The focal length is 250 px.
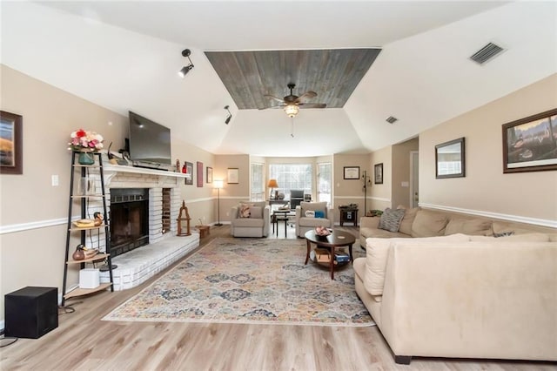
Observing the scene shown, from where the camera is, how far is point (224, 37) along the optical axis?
2.83 metres

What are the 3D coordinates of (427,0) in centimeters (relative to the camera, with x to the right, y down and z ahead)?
(126, -156, 212)

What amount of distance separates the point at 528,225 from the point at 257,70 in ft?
13.2

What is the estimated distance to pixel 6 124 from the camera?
2.23m

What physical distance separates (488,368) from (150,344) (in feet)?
8.38

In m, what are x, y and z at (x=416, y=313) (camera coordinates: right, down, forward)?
(1.01, 0.93, 1.84)

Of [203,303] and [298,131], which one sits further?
[298,131]

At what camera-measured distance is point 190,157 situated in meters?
6.39

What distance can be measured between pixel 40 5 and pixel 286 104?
2.99 meters

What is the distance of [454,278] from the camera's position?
5.96ft

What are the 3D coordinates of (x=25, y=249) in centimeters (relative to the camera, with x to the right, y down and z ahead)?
(-240, 61, 239)

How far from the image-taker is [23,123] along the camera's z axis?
2373 mm

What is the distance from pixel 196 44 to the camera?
308cm

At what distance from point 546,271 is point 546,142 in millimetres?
1450

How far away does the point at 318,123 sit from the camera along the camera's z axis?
22.3 ft

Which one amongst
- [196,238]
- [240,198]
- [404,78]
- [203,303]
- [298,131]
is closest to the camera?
[203,303]

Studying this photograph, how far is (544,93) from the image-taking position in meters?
2.51

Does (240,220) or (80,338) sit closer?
(80,338)

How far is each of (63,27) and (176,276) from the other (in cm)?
303

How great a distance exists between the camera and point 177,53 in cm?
333

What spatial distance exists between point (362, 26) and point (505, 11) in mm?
1195

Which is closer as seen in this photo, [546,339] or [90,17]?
[546,339]

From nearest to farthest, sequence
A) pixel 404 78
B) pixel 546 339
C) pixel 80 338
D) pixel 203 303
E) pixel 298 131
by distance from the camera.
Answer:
pixel 546 339 → pixel 80 338 → pixel 203 303 → pixel 404 78 → pixel 298 131
